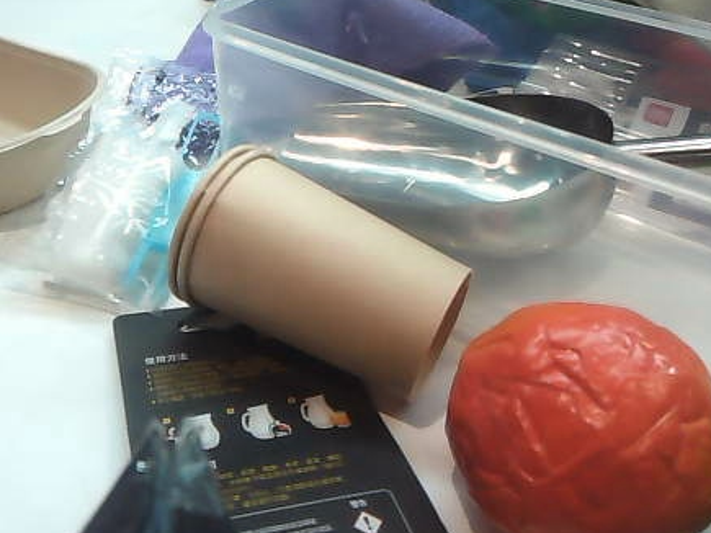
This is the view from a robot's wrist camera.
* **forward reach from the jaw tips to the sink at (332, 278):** not visible
* **tipped paper cup position in the image:** (324, 268)
